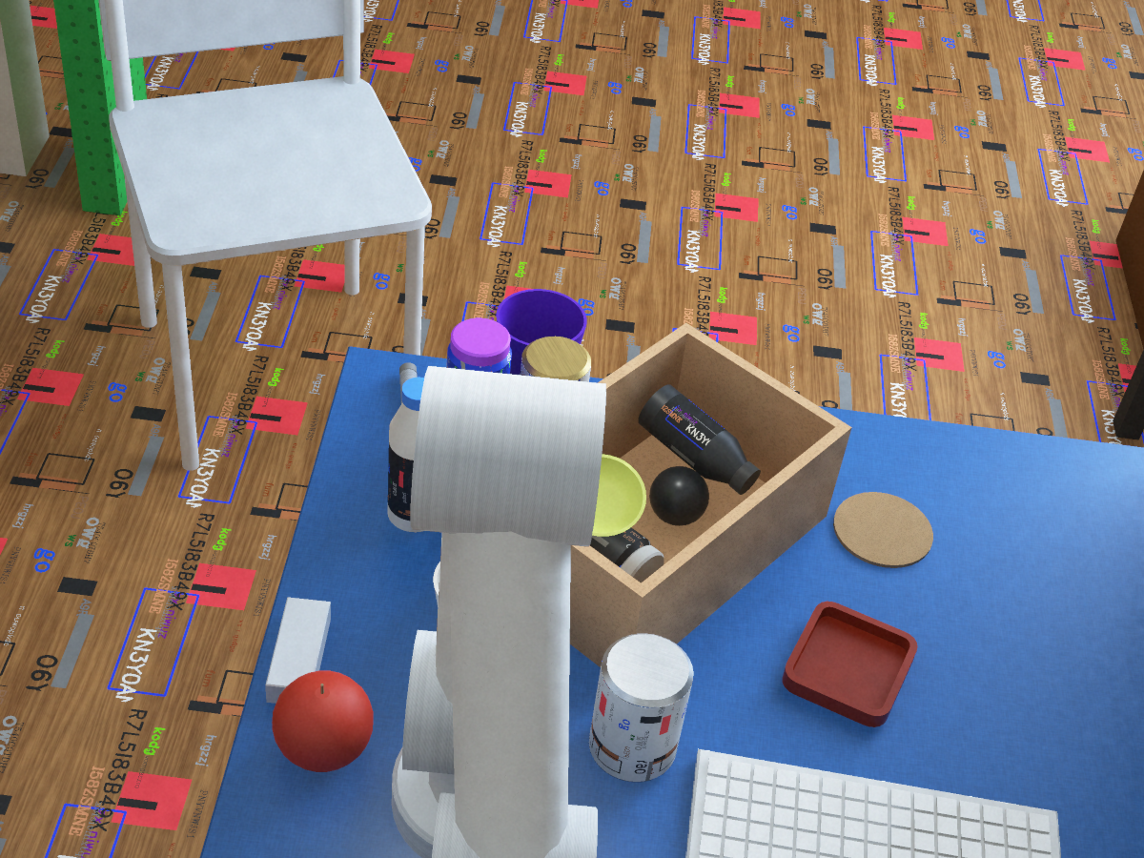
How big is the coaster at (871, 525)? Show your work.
Physical size ~ 9.6 cm
Edge pixels: (835, 513), (931, 545)
Apparent size = sqrt((931 - 835)**2 + (545 - 513)**2) = 101 px
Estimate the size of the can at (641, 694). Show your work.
Physical size ~ 12.6 cm
Edge pixels: (623, 780), (655, 635)
Apparent size = sqrt((655 - 623)**2 + (780 - 635)**2) = 148 px
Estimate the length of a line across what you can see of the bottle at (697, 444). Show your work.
Physical size ~ 4.7 cm
Edge pixels: (684, 461), (716, 422)
Apparent size = sqrt((716 - 684)**2 + (461 - 422)**2) = 50 px
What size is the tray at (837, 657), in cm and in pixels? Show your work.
Physical size ~ 9.7 cm
Edge pixels: (798, 640), (901, 686)
Apparent size = sqrt((901 - 798)**2 + (686 - 640)**2) = 113 px
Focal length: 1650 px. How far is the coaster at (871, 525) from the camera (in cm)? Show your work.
Depth = focal length * physical size / apparent size = 1650 * 9.6 / 101 = 156.8 cm
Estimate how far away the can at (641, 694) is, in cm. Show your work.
Depth = focal length * physical size / apparent size = 1650 * 12.6 / 148 = 140.5 cm
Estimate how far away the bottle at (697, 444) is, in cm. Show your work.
Depth = focal length * physical size / apparent size = 1650 * 4.7 / 50 = 155.1 cm
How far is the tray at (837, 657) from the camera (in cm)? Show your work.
Depth = focal length * physical size / apparent size = 1650 * 9.7 / 113 = 141.6 cm
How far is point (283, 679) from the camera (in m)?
1.376
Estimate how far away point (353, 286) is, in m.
3.103
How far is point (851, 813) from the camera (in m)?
1.340
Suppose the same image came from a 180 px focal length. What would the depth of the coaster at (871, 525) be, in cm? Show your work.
Depth = focal length * physical size / apparent size = 180 * 9.6 / 101 = 17.1 cm
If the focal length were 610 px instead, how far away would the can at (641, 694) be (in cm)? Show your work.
Depth = focal length * physical size / apparent size = 610 * 12.6 / 148 = 51.9 cm
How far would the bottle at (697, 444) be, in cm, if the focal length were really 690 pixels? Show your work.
Depth = focal length * physical size / apparent size = 690 * 4.7 / 50 = 64.9 cm
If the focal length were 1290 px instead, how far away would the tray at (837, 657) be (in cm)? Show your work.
Depth = focal length * physical size / apparent size = 1290 * 9.7 / 113 = 110.7 cm
